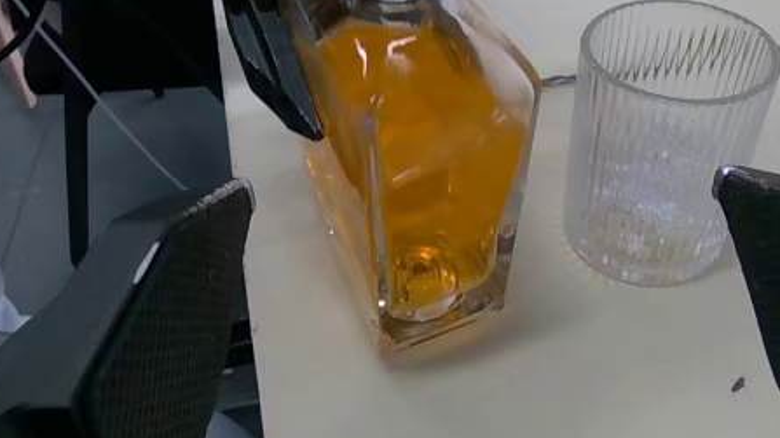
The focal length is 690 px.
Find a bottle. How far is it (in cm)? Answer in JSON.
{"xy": [426, 96], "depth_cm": 18.5}
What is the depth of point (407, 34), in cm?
18.3
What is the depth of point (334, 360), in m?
0.256
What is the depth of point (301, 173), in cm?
33.3
